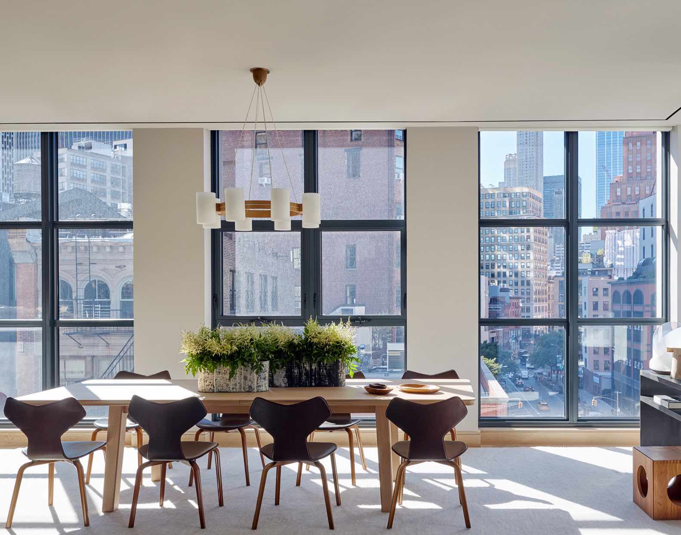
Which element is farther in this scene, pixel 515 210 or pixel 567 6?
pixel 515 210

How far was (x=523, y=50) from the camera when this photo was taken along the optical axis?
3851mm

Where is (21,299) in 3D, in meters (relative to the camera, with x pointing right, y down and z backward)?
(-3.37, 0.35, -6.16)

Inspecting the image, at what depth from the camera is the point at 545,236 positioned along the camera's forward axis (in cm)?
593

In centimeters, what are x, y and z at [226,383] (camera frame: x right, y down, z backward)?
(-80, 82, -402)

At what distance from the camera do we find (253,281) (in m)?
6.00

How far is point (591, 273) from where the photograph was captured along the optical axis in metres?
5.88

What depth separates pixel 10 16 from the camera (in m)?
3.40

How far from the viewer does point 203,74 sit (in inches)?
169

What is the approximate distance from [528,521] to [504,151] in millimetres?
3684

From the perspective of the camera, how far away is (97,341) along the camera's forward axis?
6065 mm

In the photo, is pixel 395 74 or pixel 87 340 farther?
pixel 87 340

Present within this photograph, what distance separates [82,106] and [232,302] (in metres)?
2.27

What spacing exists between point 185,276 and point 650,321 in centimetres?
473

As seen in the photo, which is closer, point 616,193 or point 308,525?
point 308,525

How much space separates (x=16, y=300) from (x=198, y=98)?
3.13m

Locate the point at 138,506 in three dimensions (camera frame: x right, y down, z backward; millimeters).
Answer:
(-1442, 1707, -4094)

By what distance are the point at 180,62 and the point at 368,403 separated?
2673mm

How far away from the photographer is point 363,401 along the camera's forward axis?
370 cm

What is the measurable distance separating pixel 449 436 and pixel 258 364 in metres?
2.40

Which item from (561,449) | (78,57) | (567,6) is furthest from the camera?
(561,449)

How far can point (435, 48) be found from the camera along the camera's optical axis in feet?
12.6

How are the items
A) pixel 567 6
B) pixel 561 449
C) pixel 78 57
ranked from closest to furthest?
pixel 567 6
pixel 78 57
pixel 561 449
